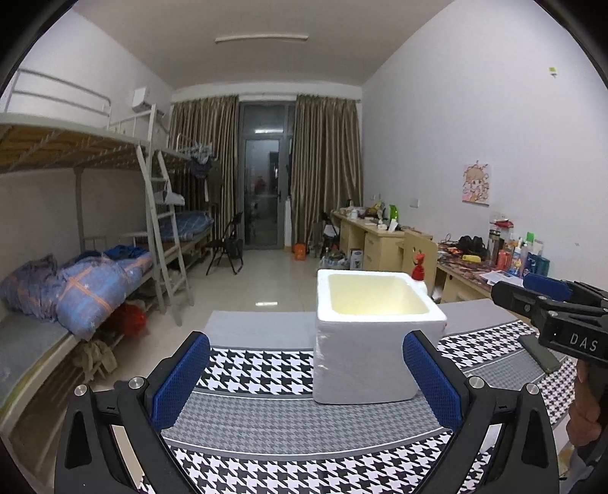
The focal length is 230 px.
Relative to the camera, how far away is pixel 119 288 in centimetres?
96.9

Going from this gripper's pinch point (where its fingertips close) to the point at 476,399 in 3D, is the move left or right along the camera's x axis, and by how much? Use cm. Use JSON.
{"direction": "right", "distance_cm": 5.7}

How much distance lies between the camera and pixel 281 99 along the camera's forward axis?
10.582 feet

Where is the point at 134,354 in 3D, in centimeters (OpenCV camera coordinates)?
(-122.1, 63.8, 124.6)

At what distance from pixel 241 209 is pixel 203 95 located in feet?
7.39

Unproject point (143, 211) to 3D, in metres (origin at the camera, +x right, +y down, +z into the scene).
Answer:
(-2.372, -0.781, 2.768)

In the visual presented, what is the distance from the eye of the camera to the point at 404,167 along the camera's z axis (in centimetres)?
235.0

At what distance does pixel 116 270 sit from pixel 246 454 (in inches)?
50.84

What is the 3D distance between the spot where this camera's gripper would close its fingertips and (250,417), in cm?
25.3

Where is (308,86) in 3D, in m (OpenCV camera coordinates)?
(0.051, -3.061, 3.165)

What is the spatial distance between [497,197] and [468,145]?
509 millimetres

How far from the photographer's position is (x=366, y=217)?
2.96 metres

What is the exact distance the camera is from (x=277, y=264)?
3.34 meters

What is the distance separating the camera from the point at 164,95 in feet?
8.62

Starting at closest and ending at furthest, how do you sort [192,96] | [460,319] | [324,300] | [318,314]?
[318,314] → [324,300] → [460,319] → [192,96]

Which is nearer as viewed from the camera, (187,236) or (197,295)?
(197,295)

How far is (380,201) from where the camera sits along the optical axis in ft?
10.14

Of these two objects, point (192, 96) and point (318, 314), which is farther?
point (192, 96)

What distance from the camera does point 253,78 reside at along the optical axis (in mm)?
2987

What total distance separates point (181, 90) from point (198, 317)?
3940 millimetres

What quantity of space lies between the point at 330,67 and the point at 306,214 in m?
2.52

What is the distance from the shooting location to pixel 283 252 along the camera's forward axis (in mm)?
3954

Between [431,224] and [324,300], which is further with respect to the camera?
[431,224]

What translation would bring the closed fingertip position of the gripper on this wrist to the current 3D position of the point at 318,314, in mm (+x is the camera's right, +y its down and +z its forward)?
(15, 26, 148)

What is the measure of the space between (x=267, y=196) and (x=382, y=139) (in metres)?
2.10

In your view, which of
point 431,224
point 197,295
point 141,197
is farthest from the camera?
point 141,197

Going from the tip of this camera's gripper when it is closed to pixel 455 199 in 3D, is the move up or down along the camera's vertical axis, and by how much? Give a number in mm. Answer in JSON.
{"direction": "up", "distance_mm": 567}
